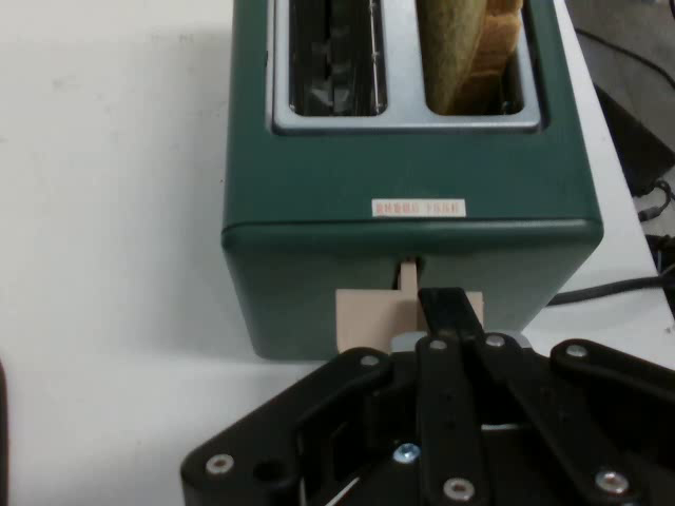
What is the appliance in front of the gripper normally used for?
It is a toaster, which is normally used for browning slices of bread.
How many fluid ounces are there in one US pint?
There are 16 US fluid ounces in one US pint.
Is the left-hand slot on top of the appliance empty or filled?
Empty
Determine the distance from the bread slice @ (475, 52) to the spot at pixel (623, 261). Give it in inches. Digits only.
7.7
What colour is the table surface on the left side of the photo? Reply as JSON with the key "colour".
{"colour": "white"}
